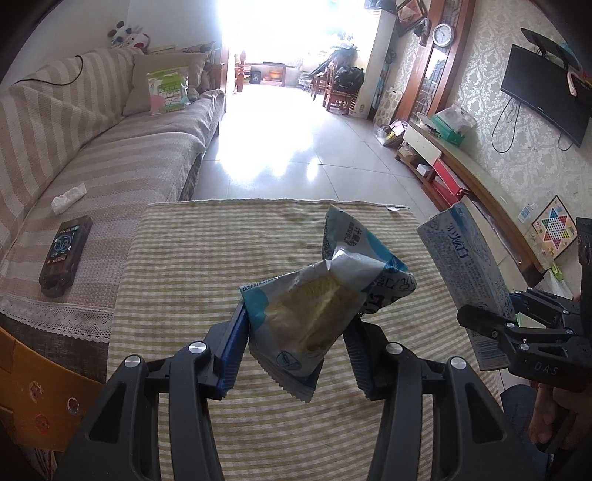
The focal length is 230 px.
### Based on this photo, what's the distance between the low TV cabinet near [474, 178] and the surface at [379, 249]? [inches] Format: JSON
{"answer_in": 56.7}

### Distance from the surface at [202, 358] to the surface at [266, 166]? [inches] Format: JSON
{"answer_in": 54.0}

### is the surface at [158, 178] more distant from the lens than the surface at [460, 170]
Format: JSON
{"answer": false}

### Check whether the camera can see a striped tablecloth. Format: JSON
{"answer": true}

